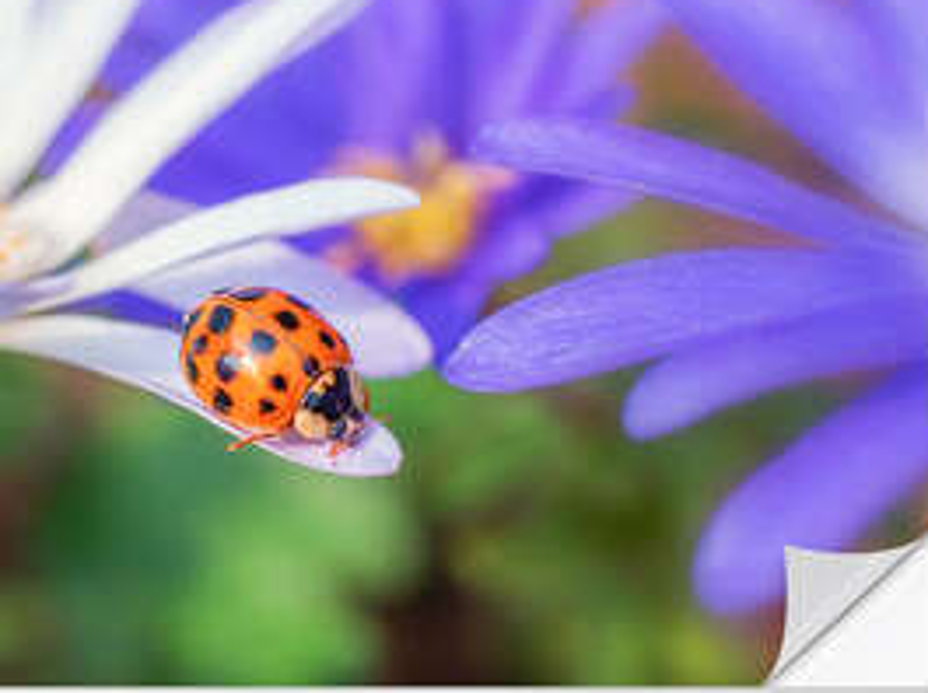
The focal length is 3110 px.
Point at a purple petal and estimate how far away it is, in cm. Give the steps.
Location: (656, 313)
Endpoints: (442, 369), (884, 260)
Span in pixels = sqrt((884 - 442)^2 + (369 - 260)^2) = 455 px
Real span: about 1.4 cm
Depth = focal length * real span / span in pixels = 3110 * 1.4 / 455 = 9.6 cm
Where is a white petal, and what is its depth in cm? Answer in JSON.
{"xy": [173, 250], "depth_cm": 9.8}
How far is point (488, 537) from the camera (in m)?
0.109
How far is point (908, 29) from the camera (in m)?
0.108
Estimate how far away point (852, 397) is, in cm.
10.5
